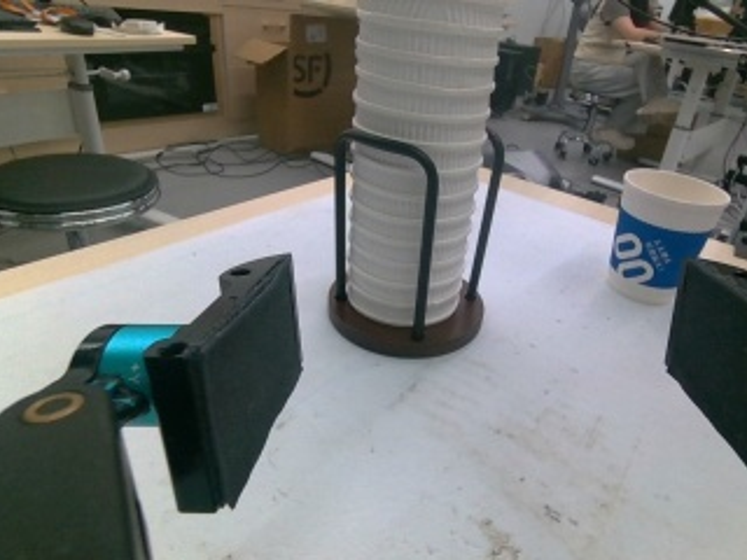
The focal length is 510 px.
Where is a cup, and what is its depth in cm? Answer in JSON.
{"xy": [673, 204], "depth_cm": 35.8}
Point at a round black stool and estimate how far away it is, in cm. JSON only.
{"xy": [61, 192], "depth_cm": 95.4}
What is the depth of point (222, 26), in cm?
248.6
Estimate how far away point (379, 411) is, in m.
0.27
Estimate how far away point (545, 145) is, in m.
3.34
